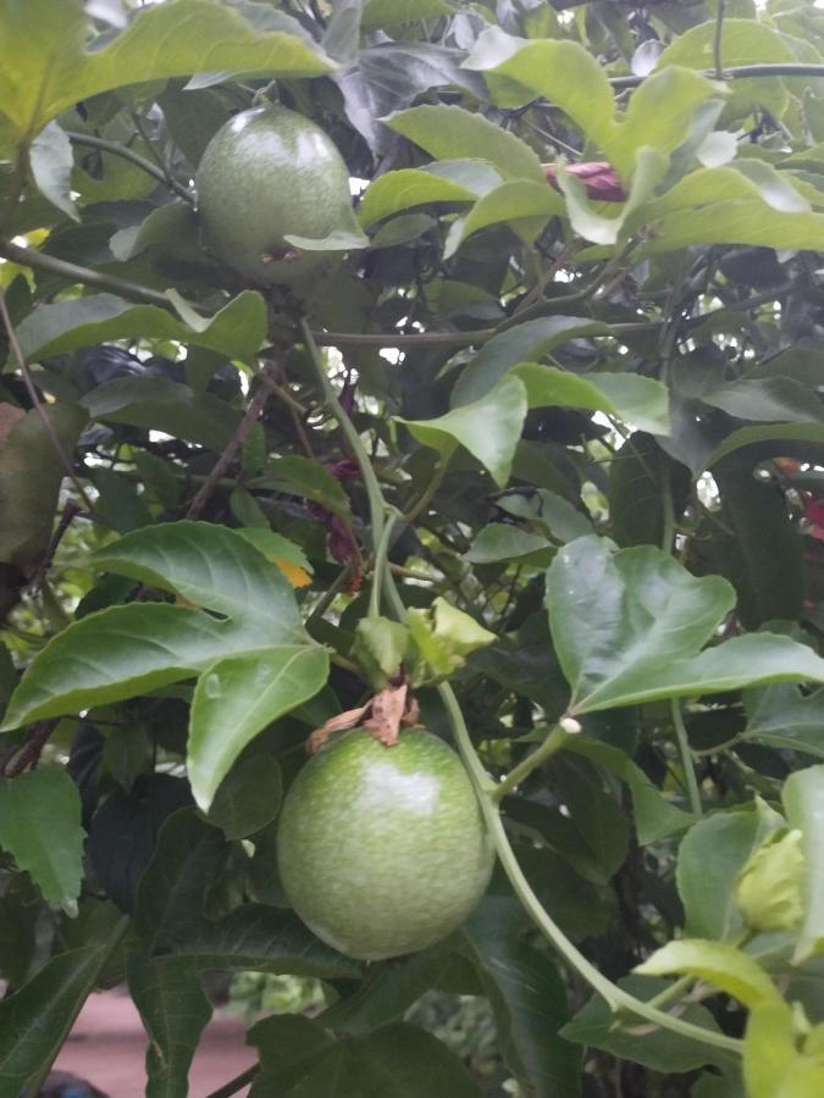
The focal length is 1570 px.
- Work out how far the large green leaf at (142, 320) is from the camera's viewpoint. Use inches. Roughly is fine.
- 21 inches
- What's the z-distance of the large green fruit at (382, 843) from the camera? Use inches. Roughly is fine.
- 18 inches
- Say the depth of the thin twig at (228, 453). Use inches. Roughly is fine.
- 24 inches
